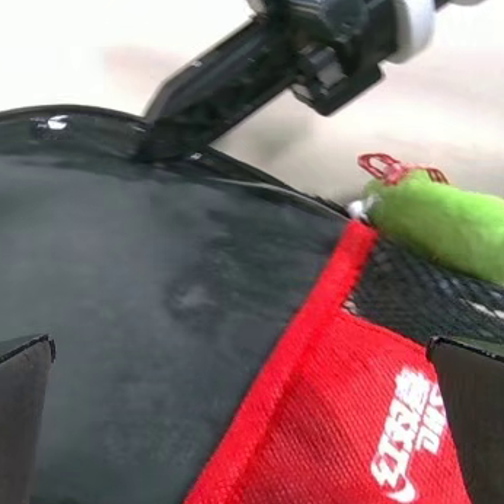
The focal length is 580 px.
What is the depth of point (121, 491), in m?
0.139
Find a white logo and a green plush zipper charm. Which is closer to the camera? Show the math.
White logo: pixel (415, 426), depth: about 15.3 cm
Green plush zipper charm: pixel (482, 236), depth: about 19.2 cm
Compare the depths: 15.3 < 19.2
Closer: white logo
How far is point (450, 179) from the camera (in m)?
0.254
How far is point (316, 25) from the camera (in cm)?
20.3
